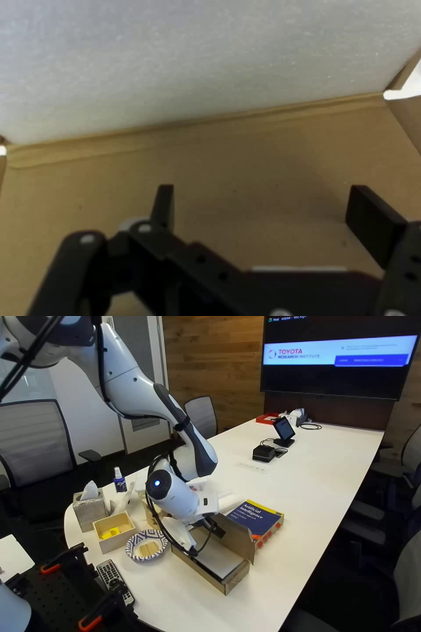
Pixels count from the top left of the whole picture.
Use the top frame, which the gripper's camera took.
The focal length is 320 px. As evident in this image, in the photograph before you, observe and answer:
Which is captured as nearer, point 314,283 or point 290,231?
point 314,283

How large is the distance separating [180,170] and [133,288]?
0.083 metres

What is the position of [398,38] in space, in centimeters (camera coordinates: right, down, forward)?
(9.6, -6.2, 16.9)

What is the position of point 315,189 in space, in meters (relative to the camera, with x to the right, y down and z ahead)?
(0.058, 0.017, 0.180)

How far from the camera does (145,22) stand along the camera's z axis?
13.3cm

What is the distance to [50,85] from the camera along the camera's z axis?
0.155 meters

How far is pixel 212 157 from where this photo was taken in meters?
0.192

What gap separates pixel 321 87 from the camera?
19.8 centimetres

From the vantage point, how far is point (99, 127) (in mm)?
194

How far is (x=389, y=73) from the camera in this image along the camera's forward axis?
195 millimetres

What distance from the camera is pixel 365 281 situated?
3.64 inches

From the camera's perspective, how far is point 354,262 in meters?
0.158

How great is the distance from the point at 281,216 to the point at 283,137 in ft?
0.169

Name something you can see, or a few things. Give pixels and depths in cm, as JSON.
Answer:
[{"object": "raised lid", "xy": [245, 163], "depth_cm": 19.0}]

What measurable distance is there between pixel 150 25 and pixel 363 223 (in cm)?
12.6

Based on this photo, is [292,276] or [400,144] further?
[400,144]

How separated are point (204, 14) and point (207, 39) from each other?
15 millimetres
